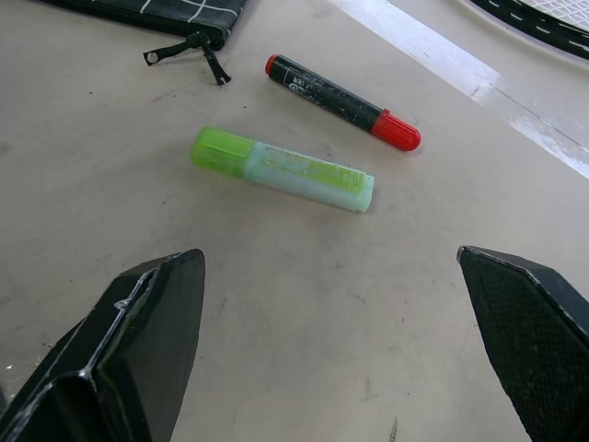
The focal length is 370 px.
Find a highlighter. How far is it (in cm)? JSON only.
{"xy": [282, 170], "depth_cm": 20.6}
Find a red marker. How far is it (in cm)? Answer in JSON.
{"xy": [343, 100], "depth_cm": 23.9}
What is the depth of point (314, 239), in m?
0.19
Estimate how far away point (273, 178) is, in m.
0.21
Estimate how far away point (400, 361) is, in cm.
16.0
